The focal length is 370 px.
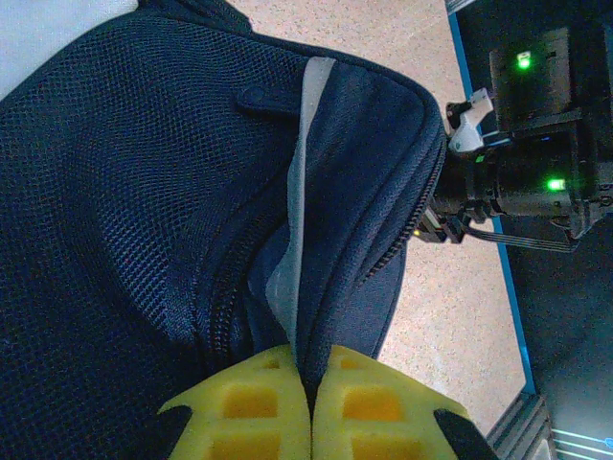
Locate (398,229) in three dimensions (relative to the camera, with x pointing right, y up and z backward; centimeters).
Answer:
(2.3, 0.0, -9.1)

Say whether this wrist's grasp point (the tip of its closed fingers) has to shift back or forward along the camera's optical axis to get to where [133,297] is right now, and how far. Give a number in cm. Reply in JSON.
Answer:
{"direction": "forward", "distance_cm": 2.8}

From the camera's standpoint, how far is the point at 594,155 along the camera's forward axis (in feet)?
0.753

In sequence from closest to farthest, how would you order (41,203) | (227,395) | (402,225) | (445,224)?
(227,395) → (402,225) → (41,203) → (445,224)

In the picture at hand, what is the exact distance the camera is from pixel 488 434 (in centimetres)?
53.2

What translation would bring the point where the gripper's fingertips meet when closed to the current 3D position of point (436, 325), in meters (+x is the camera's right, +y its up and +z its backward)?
(0.164, -0.087, -0.379)

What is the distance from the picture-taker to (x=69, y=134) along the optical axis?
149 mm

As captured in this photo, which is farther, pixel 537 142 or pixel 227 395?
pixel 537 142

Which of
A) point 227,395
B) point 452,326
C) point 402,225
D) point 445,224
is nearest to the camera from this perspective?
point 227,395

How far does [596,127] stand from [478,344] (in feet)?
1.288

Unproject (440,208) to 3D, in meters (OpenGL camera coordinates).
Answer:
(0.116, 0.018, -0.322)

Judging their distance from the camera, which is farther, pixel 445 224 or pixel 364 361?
pixel 445 224

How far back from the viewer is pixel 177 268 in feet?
0.391

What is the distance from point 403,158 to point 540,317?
68.9 centimetres

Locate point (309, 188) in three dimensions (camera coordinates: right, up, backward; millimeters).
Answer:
(1, 11, -103)

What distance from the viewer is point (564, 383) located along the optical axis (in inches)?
24.84

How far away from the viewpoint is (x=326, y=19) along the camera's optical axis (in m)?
0.413

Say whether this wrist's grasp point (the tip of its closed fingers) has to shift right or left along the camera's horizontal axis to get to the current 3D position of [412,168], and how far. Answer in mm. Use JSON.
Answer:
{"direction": "right", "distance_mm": 26}

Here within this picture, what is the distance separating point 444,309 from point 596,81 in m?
0.329

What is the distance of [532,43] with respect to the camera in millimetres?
236

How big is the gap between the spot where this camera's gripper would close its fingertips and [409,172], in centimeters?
5.5

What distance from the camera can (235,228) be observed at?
12.1 cm

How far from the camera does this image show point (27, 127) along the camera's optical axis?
0.143m

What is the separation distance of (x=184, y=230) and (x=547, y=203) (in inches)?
9.56

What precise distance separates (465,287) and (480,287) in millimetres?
49

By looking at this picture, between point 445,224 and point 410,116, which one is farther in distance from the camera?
point 445,224
